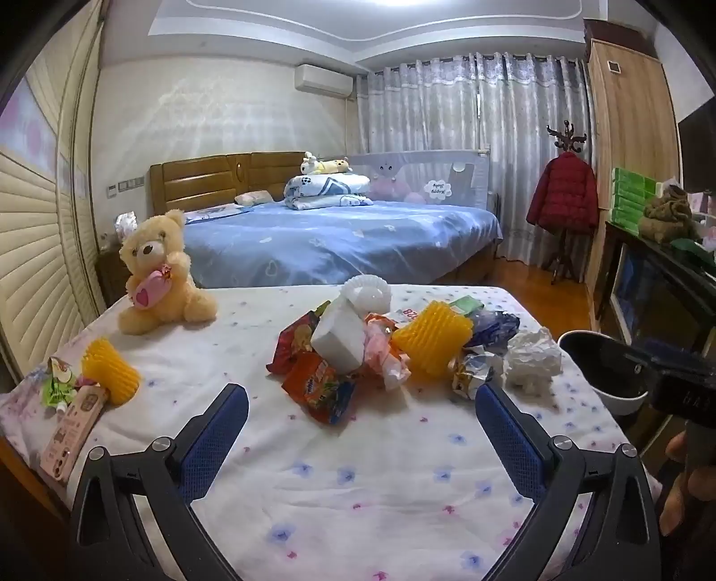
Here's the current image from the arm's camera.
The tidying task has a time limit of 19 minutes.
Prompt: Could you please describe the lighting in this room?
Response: Bright indoor lighting

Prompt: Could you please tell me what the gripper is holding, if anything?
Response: It is holding nothing

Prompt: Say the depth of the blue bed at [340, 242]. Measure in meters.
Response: About 0.722 m.

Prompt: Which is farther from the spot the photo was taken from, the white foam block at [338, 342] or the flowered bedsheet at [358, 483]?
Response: The white foam block.

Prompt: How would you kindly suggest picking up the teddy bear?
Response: Grip its soft body gently and lift it slowly, keeping the pink heart attached.

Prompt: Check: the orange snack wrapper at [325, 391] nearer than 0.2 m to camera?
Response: Nope.

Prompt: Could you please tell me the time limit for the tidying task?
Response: 19 minutes

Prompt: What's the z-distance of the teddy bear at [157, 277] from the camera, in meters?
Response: About 0.362 m.

